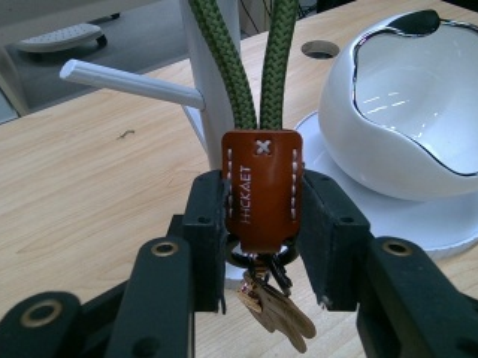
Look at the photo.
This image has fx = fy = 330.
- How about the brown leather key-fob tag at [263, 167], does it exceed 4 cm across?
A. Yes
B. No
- B. No
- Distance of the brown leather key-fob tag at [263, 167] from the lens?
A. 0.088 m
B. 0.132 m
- A. 0.088 m
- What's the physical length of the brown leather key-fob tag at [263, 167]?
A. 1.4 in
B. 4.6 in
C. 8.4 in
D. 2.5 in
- A. 1.4 in
